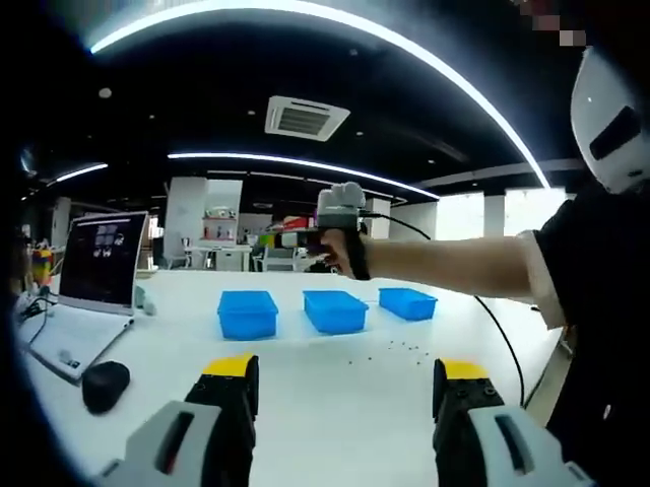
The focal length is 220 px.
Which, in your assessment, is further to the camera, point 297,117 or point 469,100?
point 297,117

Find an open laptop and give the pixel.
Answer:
[103,268]

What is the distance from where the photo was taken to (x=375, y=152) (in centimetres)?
329.6

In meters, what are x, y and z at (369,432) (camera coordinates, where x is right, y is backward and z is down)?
(0.031, -0.170, 0.179)

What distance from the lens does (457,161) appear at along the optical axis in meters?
3.115

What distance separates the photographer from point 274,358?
0.309 m

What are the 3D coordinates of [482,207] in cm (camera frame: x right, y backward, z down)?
(333.5, -404.5, -128.4)

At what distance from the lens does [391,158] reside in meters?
3.491

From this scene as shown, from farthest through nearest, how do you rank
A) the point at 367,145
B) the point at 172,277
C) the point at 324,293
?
the point at 367,145 → the point at 172,277 → the point at 324,293

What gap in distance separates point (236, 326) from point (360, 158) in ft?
12.725

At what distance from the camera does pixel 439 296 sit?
0.824 m

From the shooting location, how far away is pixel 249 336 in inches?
14.39

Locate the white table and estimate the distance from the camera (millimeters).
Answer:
(335, 396), 233 millimeters

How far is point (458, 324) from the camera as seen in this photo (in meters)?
0.500

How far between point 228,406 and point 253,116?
306.9 centimetres

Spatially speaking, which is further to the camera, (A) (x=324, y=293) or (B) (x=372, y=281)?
(B) (x=372, y=281)

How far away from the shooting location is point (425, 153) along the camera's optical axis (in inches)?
121.05

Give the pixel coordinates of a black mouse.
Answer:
[105, 387]

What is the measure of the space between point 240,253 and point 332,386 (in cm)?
317.8

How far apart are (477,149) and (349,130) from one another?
205.5 centimetres
